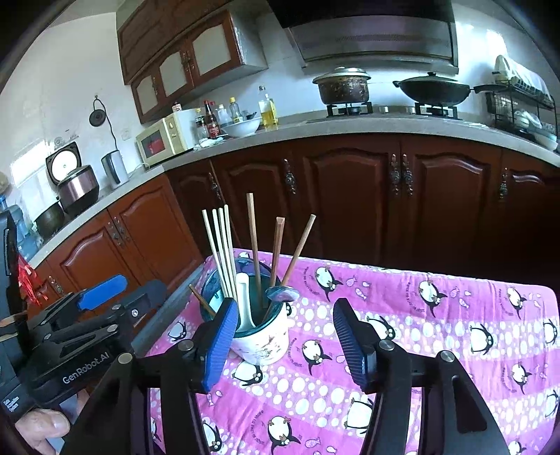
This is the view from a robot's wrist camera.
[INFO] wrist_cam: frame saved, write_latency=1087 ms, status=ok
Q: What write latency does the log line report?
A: The log line reports a write latency of 1087 ms.
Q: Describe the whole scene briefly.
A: A black gripper reaches over a table in a kitchen, where a container holds chopsticks and other utensils. Behind it, a counter above dark wooden cabinets holds a pot and a pan on burners, along with bottles and appliances.
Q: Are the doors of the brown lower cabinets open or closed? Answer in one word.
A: Closed
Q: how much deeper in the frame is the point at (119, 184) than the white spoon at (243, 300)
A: Just about 28.8 in.
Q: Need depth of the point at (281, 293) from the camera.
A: The point at (281, 293) sits about 9.7 in away.
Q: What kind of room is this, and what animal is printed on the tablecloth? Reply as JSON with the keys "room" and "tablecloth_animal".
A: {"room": "kitchen", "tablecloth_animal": "penguin"}
